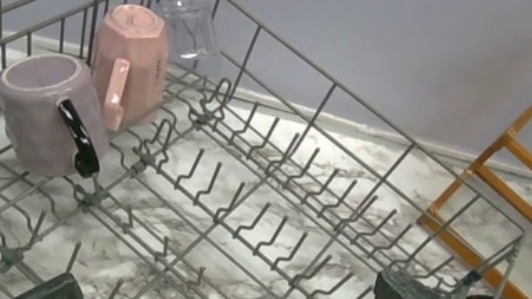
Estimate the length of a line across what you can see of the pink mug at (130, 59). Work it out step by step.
Real span ≈ 12.2 cm
Edges: (130, 4), (130, 123)
Span in the image = 123 − 4 = 119 px
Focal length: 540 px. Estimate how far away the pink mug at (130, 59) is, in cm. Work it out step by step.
Distance from the camera = focal length × real span ÷ span in the image = 540 × 12.2 ÷ 119 = 55.4 cm
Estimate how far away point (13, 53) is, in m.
0.690
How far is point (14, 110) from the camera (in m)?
0.466
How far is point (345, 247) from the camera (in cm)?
68.0
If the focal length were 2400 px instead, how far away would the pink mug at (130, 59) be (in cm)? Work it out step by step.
Distance from the camera = focal length × real span ÷ span in the image = 2400 × 12.2 ÷ 119 = 246.1 cm
